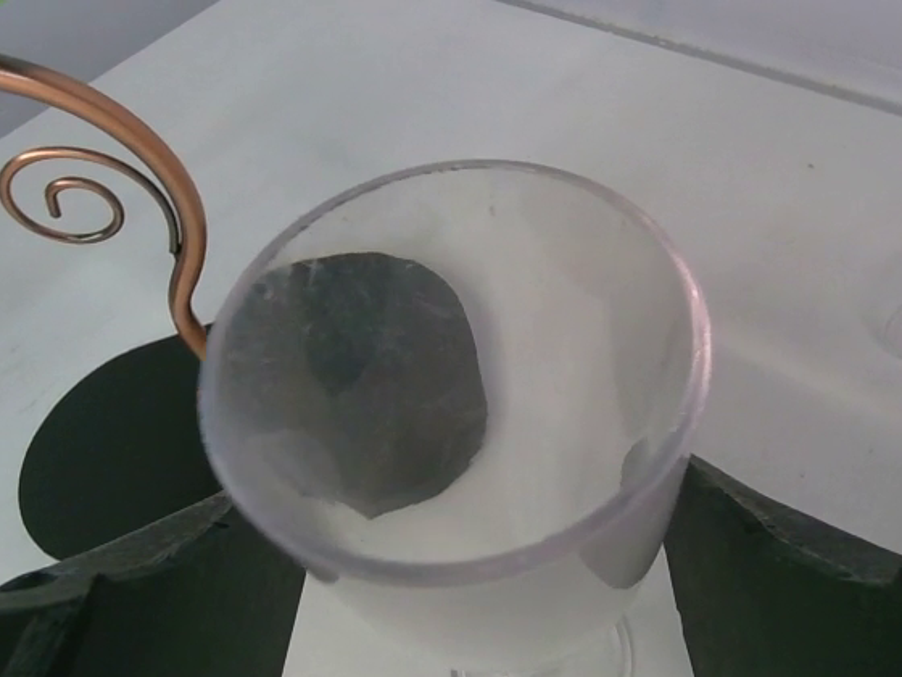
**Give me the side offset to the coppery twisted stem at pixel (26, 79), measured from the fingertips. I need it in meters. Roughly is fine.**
left by 0.12 m

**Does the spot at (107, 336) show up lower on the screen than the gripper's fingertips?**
no

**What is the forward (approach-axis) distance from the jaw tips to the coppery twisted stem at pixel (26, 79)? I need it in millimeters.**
about 82 mm

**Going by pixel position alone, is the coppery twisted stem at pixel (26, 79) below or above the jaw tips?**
above

